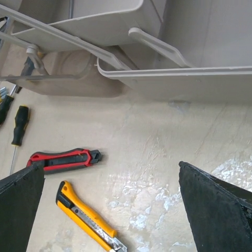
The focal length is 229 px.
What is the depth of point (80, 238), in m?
0.334
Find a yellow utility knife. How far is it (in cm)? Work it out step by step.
Location: (88, 215)
Opposite edges: (81, 228), (97, 213)
Size in pixels = sqrt((97 - 81)^2 + (228 - 213)^2) = 22 px
Physical size ≈ 3.2 cm
Distance = focal length * physical size / size in pixels = 229 * 3.2 / 22 = 33.3 cm
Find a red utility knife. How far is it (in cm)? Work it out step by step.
Location: (64, 159)
Opposite edges: (63, 151), (64, 171)
Size in pixels = sqrt((64 - 63)^2 + (171 - 151)^2) = 20 px
Physical size ≈ 3.1 cm
Distance = focal length * physical size / size in pixels = 229 * 3.1 / 20 = 35.5 cm
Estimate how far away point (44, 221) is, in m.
0.377
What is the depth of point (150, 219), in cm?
29.1
